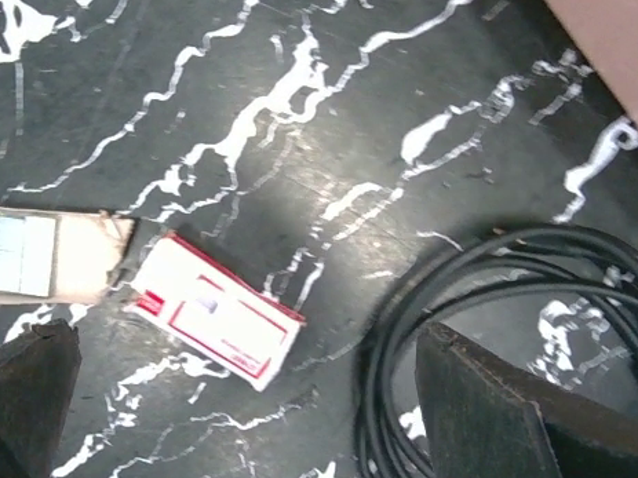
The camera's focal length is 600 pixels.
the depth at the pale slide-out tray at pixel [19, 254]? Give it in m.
around 0.244 m
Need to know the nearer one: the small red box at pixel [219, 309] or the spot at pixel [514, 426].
the spot at pixel [514, 426]
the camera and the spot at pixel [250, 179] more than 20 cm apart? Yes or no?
yes
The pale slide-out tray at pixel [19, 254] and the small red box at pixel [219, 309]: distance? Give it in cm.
around 9.0 cm
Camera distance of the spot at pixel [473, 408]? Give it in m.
around 0.107 m
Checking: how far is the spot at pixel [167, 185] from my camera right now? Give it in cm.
around 25.3 cm
